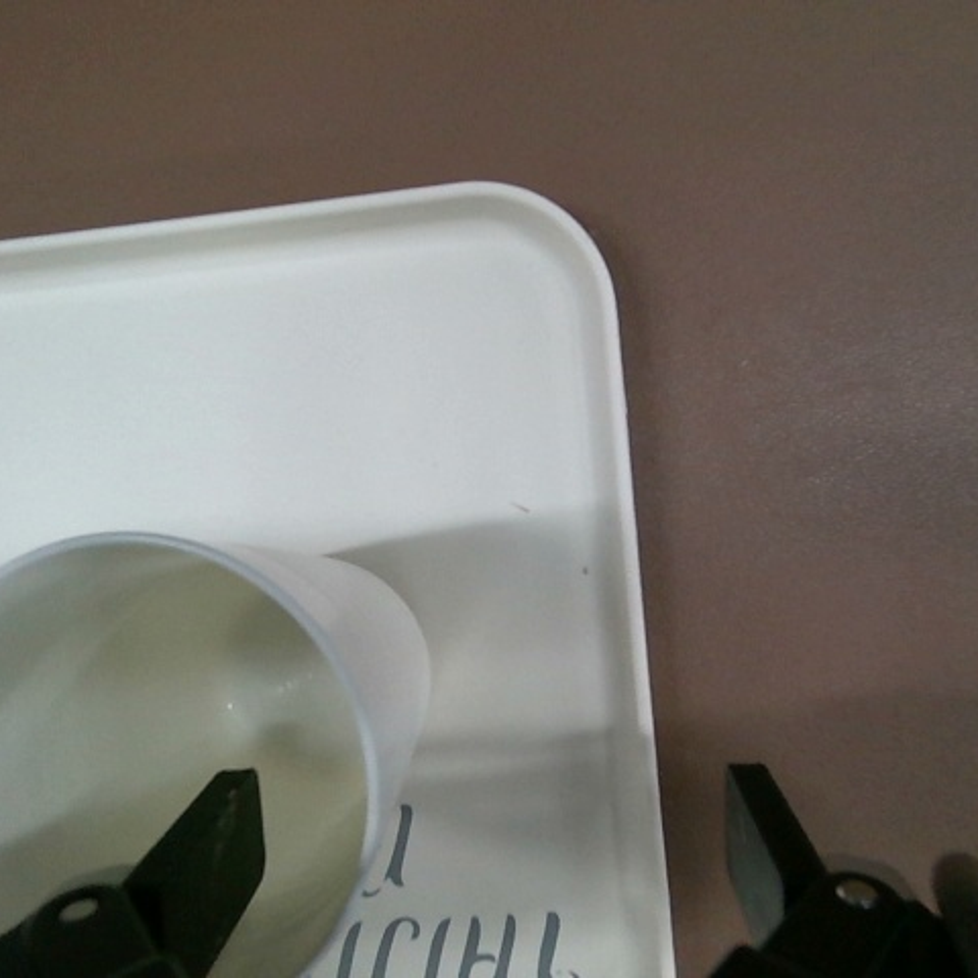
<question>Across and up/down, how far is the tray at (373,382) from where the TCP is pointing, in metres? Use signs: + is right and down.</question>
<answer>-0.031, -0.083</answer>
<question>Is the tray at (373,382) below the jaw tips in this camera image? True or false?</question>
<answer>false</answer>
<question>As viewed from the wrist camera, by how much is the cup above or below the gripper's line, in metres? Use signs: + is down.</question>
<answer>-0.023</answer>
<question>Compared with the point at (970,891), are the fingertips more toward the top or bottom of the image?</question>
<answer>top</answer>
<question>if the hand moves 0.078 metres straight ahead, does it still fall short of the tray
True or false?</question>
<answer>false</answer>
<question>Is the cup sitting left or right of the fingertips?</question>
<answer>left</answer>
